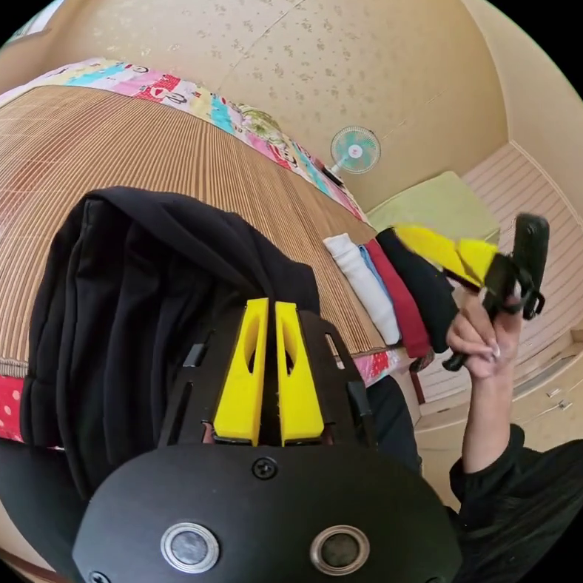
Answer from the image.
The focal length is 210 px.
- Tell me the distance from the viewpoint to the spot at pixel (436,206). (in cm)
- It's 204.5 centimetres away.
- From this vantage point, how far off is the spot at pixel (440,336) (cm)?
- The depth is 56.1 centimetres.
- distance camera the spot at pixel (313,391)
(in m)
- It's roughly 0.072 metres from the lens.
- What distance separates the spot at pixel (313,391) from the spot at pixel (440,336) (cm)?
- About 68.3 centimetres, straight-line.
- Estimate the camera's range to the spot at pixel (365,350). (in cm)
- 51.2 centimetres, roughly.
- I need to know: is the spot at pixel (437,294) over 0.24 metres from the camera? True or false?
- True.
